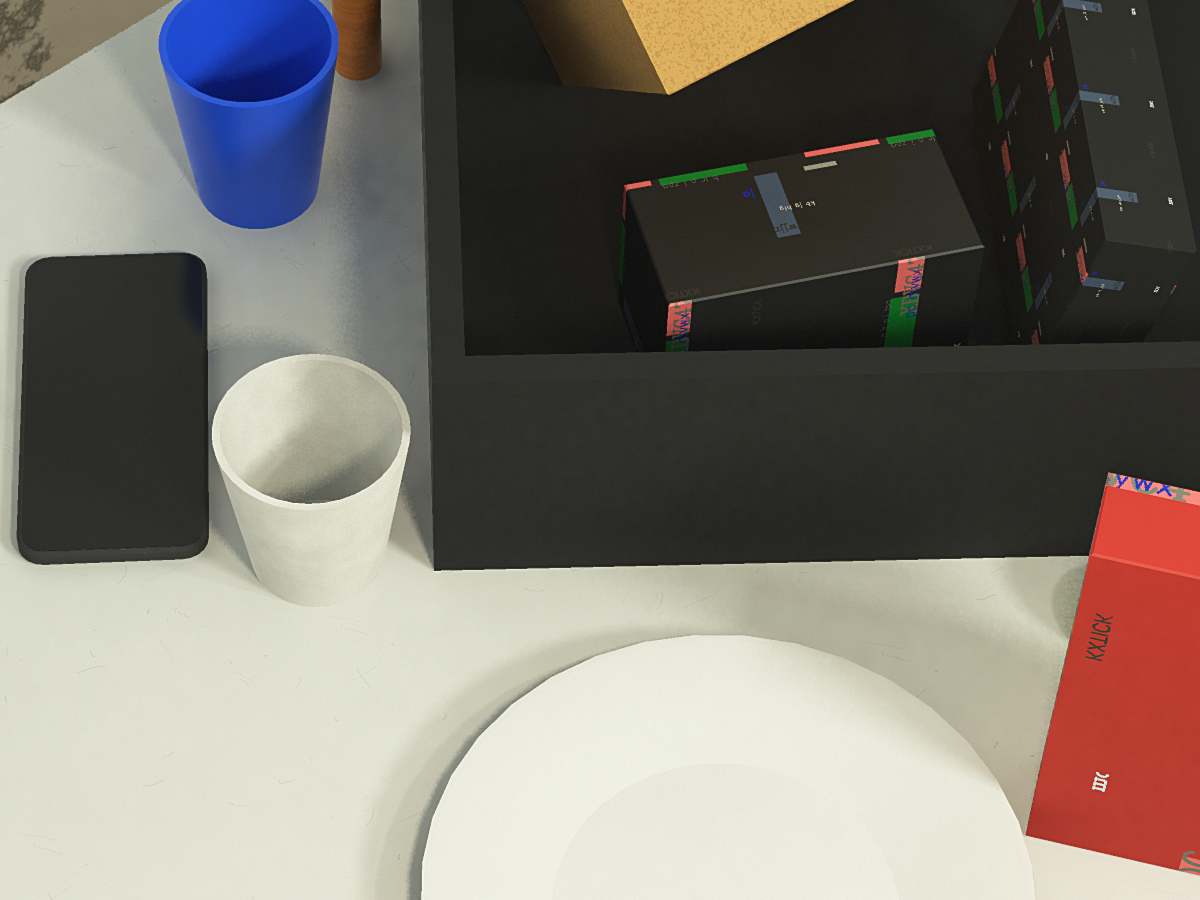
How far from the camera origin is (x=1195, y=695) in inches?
50.60

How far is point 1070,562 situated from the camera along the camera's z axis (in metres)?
1.46

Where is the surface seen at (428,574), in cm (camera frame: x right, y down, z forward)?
(-6.9, 5.0, 144.9)

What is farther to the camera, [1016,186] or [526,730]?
[1016,186]

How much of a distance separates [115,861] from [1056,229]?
0.46 m

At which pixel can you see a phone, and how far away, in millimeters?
[114, 409], 1485 millimeters

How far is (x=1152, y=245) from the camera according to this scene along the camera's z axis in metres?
1.43

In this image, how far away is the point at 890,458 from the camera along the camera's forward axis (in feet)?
4.61

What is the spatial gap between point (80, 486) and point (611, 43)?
27.8 centimetres

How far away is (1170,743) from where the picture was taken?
1.31 m

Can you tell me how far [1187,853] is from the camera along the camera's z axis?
53.68 inches

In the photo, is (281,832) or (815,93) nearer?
(281,832)

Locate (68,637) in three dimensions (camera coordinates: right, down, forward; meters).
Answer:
(-0.209, 0.074, 1.425)

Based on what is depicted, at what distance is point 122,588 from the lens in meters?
1.44

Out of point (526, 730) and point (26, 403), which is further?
point (26, 403)

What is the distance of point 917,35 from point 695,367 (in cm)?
33.2

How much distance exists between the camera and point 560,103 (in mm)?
1604

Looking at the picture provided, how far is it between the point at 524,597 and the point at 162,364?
0.19 metres

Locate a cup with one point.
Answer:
(252, 140)
